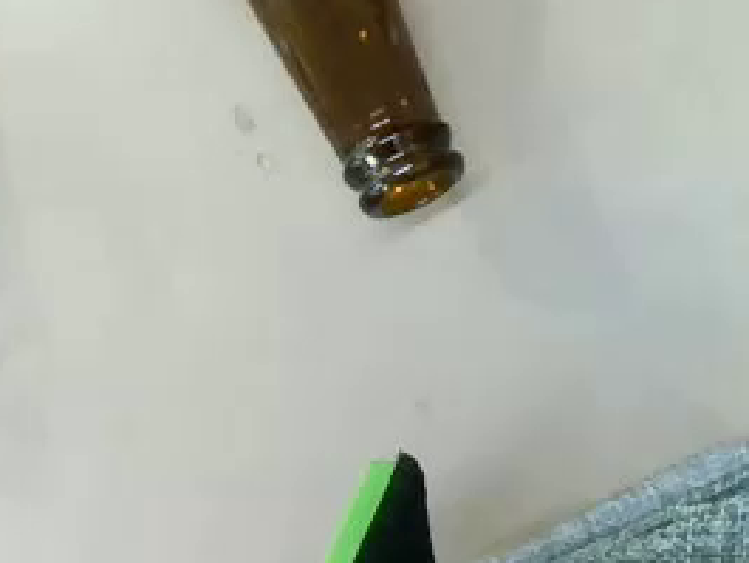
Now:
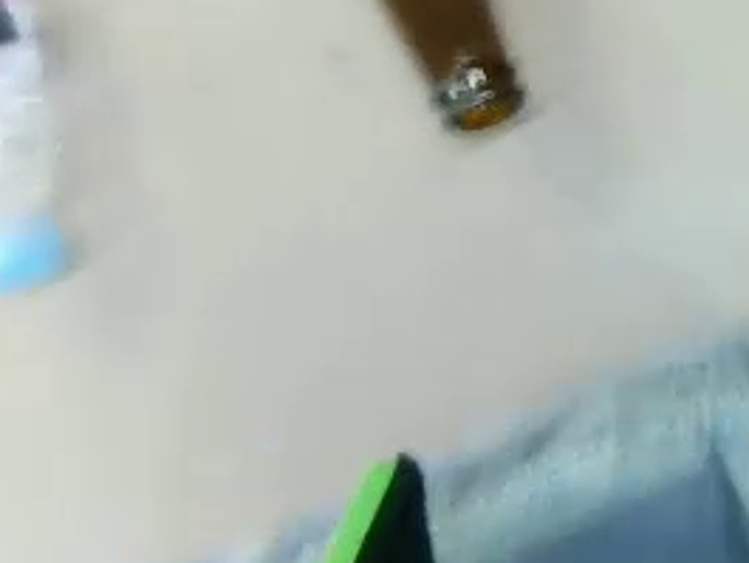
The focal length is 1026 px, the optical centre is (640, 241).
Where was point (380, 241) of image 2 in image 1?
[302, 349]
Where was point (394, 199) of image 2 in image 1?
[316, 296]
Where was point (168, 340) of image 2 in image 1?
[72, 468]
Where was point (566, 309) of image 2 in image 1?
[531, 427]
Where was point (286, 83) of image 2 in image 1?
[187, 159]
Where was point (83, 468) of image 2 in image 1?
out of view
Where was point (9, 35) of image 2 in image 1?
out of view
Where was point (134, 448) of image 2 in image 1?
out of view
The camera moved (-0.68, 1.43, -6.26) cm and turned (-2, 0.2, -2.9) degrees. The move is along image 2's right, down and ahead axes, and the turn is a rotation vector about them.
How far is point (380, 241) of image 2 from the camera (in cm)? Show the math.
Match in image 1: (302, 349)
Lens distortion: too large to triangulate
Estimated depth ≈ 31.9 cm
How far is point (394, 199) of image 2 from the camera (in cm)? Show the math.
Match in image 1: (316, 296)
Lens distortion: too large to triangulate
Estimated depth ≈ 31.9 cm
